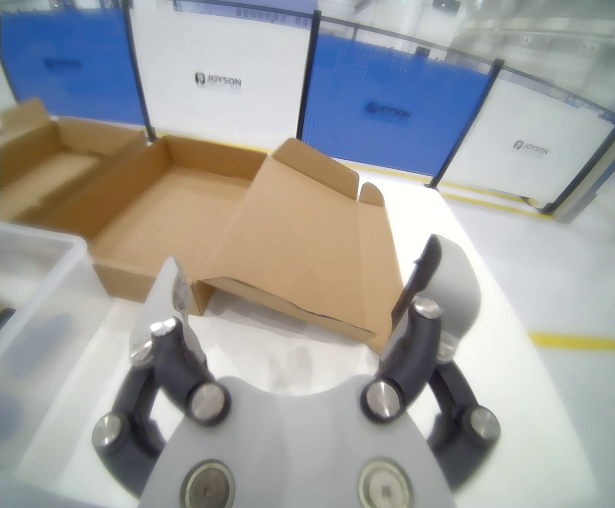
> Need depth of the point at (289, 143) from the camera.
44.5 cm
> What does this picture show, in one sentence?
A two-fingered robot gripper is held over a white table with open cardboard boxes and a translucent plastic bin, with blue and white partition panels in the background.
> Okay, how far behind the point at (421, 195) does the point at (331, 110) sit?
150.9 cm
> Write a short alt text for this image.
A robot gripper reaches over a white table toward an open cardboard box.
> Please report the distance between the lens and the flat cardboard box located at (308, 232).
35.5 cm
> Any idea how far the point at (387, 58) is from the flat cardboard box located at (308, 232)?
217.5 cm
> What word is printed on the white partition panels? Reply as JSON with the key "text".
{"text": "JOYSON"}
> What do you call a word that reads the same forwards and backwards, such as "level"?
It is called a palindrome.
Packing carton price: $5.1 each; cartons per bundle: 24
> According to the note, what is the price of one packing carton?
Each packing carton costs $5.1.
